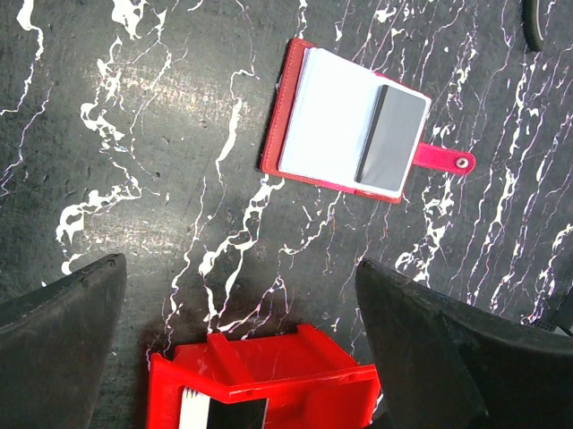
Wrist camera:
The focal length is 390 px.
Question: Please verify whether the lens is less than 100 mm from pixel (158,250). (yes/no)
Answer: no

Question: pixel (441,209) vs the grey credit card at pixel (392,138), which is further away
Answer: pixel (441,209)

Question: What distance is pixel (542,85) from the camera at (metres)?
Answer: 0.46 m

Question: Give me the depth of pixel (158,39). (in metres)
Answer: 0.25 m

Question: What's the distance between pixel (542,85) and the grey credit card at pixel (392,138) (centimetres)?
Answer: 23 cm

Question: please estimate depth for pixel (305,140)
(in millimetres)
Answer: 310 mm

